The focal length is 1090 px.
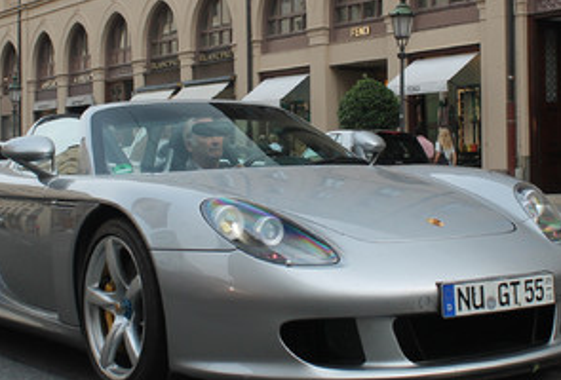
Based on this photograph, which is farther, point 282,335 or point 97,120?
point 97,120

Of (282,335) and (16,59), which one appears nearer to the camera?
(282,335)

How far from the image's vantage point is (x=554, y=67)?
72.3ft

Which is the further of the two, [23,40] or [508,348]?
[23,40]

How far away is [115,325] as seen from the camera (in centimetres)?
415

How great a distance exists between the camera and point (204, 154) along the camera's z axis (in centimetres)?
474

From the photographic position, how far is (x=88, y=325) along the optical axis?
431 cm

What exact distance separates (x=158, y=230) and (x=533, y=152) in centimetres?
1837

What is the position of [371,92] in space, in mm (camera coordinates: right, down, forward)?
(1770, -1903, 21070)

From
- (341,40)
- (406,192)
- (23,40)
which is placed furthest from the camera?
(23,40)

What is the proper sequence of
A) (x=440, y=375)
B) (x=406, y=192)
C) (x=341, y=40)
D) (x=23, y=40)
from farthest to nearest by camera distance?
(x=23, y=40) → (x=341, y=40) → (x=406, y=192) → (x=440, y=375)

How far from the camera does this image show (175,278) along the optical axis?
3.80m

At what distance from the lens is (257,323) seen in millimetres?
3605

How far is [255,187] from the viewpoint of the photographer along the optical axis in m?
4.16

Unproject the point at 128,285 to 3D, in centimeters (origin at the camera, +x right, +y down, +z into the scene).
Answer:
(-57, 36, 412)

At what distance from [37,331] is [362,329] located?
1.82m

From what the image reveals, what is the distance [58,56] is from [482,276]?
118 ft

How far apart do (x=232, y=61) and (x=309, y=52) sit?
3.41 metres

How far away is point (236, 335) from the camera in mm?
3653

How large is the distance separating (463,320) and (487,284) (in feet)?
0.49

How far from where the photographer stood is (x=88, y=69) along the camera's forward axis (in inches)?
1457

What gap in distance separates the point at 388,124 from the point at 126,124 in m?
16.5

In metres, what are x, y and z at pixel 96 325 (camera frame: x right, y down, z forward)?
(-0.72, 0.53, 4.29)
